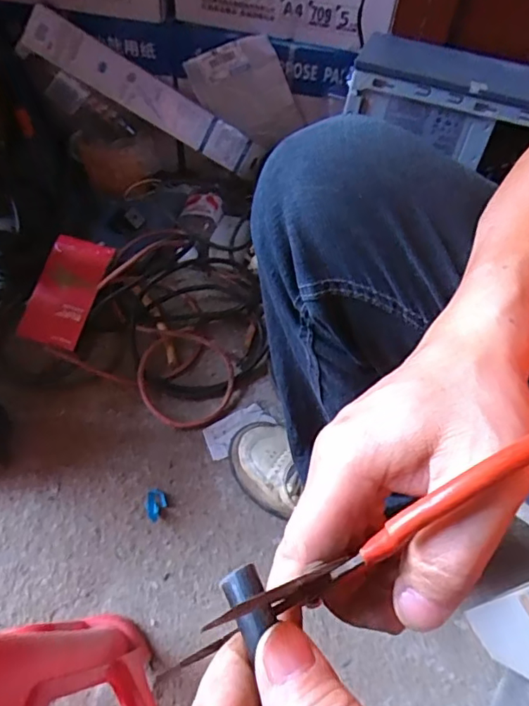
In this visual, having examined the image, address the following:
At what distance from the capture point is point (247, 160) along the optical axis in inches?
35.38

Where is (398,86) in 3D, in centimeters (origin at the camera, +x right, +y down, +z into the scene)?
(12.4, -24.6, 49.5)

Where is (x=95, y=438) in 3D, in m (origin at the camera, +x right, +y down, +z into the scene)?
(-0.225, 0.113, 0.715)

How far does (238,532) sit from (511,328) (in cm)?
50.8

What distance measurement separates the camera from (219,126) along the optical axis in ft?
2.844

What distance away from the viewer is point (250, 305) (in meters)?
0.793

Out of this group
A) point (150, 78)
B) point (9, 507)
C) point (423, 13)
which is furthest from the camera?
point (150, 78)

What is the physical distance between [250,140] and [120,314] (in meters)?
0.373

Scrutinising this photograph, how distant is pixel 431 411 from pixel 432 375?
0.69 inches

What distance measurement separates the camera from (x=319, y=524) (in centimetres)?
19.3

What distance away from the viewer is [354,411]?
0.205 m

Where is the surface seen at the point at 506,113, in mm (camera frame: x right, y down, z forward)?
(221, -218, 488)

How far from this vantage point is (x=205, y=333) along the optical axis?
789 mm

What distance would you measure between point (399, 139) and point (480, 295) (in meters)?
0.136

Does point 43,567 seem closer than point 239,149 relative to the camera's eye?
Yes

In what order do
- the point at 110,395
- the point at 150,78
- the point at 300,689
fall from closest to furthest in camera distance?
1. the point at 300,689
2. the point at 110,395
3. the point at 150,78

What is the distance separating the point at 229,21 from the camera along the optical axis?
29.95 inches

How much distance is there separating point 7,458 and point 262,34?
26.48 inches

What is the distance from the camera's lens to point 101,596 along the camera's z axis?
2.000ft

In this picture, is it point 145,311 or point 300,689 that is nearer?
point 300,689

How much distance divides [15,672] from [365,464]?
0.255 metres

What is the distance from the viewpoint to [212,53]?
2.574ft

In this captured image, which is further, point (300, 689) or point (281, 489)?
point (281, 489)
